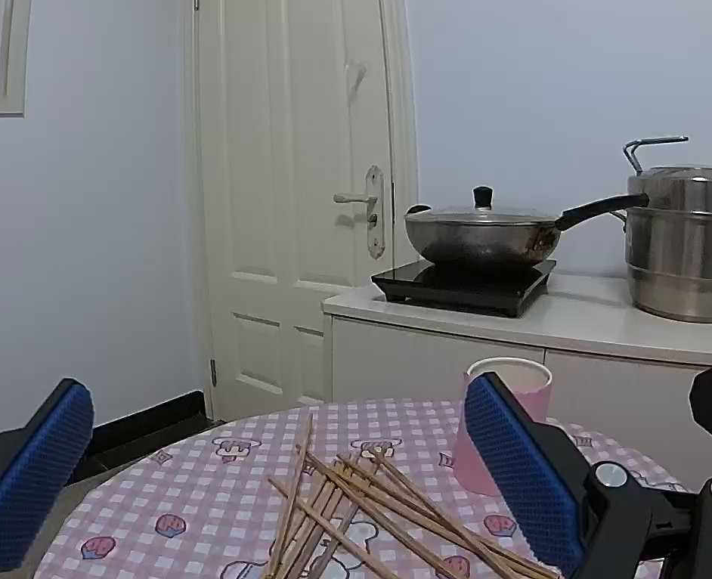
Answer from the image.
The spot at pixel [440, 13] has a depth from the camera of 106.5 centimetres.
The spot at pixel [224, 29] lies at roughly 147.9 centimetres from the camera.
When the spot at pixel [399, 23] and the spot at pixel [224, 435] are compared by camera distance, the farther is the spot at pixel [399, 23].
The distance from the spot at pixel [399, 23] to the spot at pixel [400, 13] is 3.0 centimetres.
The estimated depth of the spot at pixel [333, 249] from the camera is 140.8 centimetres.
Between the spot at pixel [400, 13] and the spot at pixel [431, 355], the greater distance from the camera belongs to the spot at pixel [400, 13].
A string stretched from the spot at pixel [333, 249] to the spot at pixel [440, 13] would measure 75.1 centimetres.
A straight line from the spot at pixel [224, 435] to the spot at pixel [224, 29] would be 152.6 centimetres long.
